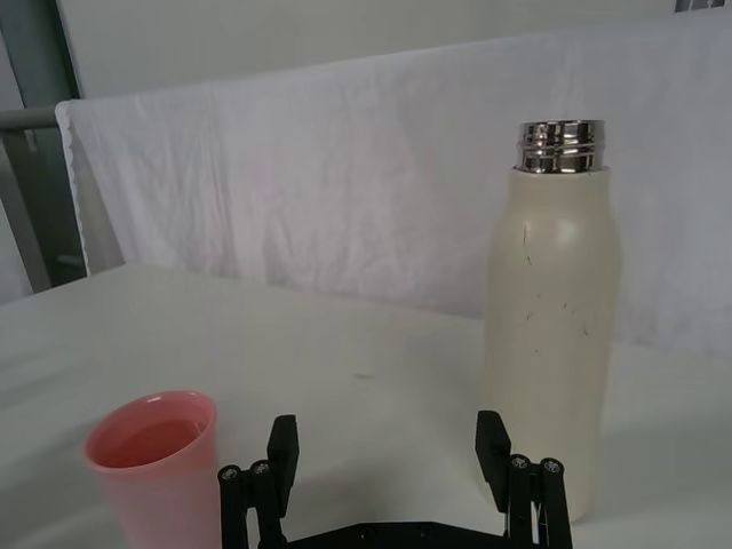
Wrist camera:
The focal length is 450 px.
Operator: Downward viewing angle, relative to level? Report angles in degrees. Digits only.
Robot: 19
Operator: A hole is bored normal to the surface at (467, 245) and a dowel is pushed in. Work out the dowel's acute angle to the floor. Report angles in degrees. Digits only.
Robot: 0
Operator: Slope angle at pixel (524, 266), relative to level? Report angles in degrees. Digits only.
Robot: 80
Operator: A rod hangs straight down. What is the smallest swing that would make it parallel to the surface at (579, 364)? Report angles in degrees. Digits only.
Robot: 4
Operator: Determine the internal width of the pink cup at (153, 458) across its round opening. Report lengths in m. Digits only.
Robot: 0.06
